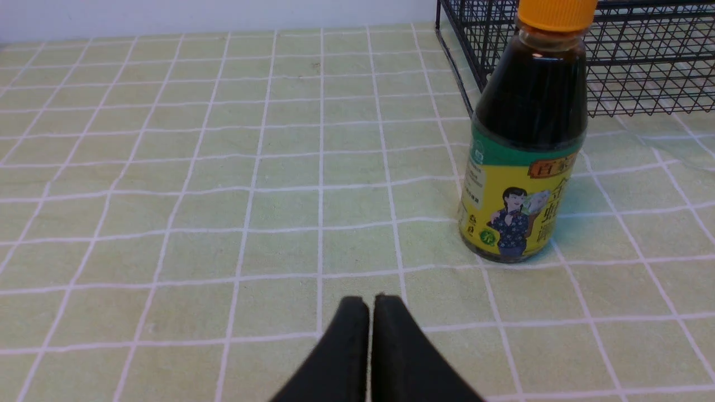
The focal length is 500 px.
Operator: Compare the depth of pixel x=524, y=48 and pixel x=664, y=271; which is closer to the camera? Format: JSON
Robot: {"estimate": "pixel x=524, y=48"}
Operator: Depth estimate for the sauce bottle located at x=525, y=144, please. Answer in cm. Roughly is fine. Format: JSON
Robot: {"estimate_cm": 24}
Operator: Check: pixel x=533, y=224 nearer than 58 cm to camera? Format: JSON
Robot: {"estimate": true}
Operator: Could you estimate how far pixel x=573, y=79 is from the camera, in cm? Roughly is fine. Format: JSON
Robot: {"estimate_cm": 23}
